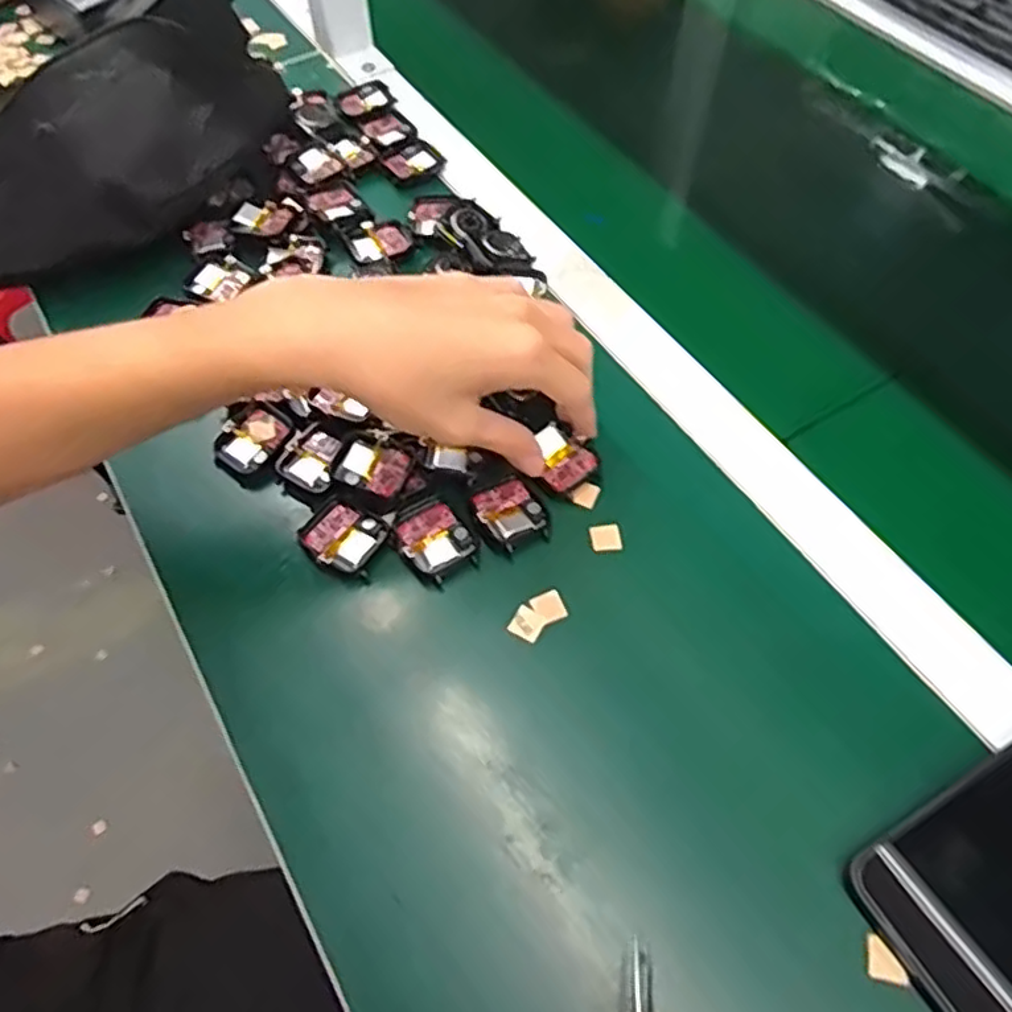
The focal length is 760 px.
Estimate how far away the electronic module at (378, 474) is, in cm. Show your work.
Edges: (341, 454), (407, 482)
True span ≈ 4.0 cm
Span in the image = √((407 - 341)² + (482 - 454)²) = 72 px
Distance from the camera = focal length · true span / span in the image = 760 · 4.0 / 72 = 42.2 cm
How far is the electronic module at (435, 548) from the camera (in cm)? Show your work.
Edges: (423, 499), (475, 566)
True span ≈ 4.6 cm
Span in the image = √((475 - 423)² + (566 - 499)²) = 85 px
Distance from the camera = focal length · true span / span in the image = 760 · 4.6 / 85 = 41.1 cm
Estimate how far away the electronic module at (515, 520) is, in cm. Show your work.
Edges: (480, 488), (512, 556)
True span ≈ 4.1 cm
Span in the image = √((512 - 480)² + (556 - 488)²) = 75 px
Distance from the camera = focal length · true span / span in the image = 760 · 4.1 / 75 = 41.5 cm
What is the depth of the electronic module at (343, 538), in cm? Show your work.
Edges: (297, 531), (367, 571)
True span ≈ 4.3 cm
Span in the image = √((367 - 297)² + (571 - 531)²) = 81 px
Distance from the camera = focal length · true span / span in the image = 760 · 4.3 / 81 = 40.3 cm
